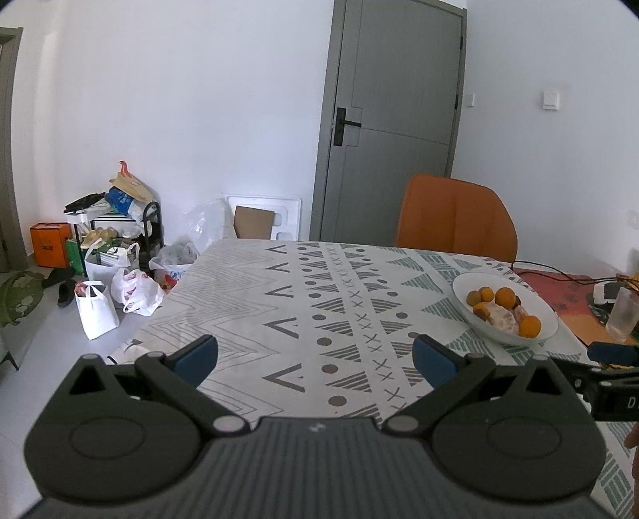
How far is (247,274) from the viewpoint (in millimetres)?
505

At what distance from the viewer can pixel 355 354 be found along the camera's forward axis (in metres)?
0.351

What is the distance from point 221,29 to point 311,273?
1.762m

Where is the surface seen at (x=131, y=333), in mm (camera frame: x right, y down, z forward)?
(-979, 351, 1314)

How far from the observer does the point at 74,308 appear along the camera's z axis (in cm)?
139.8

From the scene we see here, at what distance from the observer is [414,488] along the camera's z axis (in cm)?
4.0

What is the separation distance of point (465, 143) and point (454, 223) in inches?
40.06

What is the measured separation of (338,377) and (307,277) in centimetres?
22.9

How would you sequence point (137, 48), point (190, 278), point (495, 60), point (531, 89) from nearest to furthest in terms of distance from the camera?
point (190, 278) < point (531, 89) < point (495, 60) < point (137, 48)

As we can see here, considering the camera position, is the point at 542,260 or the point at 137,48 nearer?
the point at 542,260

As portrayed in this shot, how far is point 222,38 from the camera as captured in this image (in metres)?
1.340

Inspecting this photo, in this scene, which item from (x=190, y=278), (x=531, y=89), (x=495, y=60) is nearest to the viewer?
(x=190, y=278)

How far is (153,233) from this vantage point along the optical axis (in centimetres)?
172.5

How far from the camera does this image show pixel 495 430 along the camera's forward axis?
5.1cm

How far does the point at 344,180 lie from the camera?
70.43 inches

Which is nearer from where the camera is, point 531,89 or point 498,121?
point 531,89

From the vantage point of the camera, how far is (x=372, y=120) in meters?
1.634

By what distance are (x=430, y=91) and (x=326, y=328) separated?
1.822 m

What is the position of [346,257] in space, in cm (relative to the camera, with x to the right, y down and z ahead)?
(5.9, -1.9, 60.2)

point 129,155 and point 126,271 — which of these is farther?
point 129,155

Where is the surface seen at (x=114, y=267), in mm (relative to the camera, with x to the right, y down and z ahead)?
(-1140, 0, 1388)

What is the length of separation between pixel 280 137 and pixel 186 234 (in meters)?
0.849

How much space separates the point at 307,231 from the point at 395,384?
165.8 centimetres
